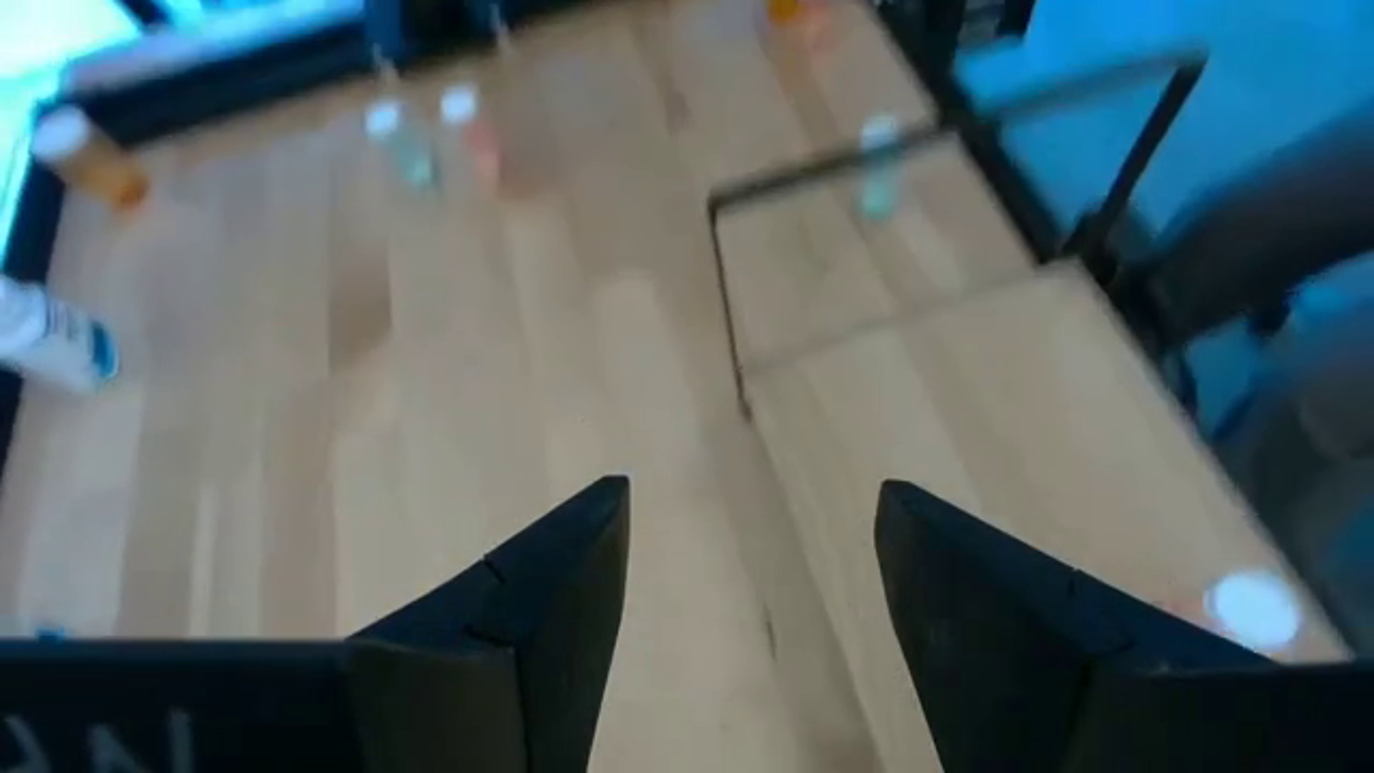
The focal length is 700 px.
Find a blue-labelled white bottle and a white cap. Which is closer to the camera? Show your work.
Blue-labelled white bottle: pixel (59, 353), depth ≈ 47.3 cm
White cap: pixel (1252, 602), depth ≈ 24.5 cm
Compare the depths: 24.5 < 47.3
Closer to the camera: white cap
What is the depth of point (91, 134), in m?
0.572
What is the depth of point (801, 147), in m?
0.514
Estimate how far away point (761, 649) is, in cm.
36.3
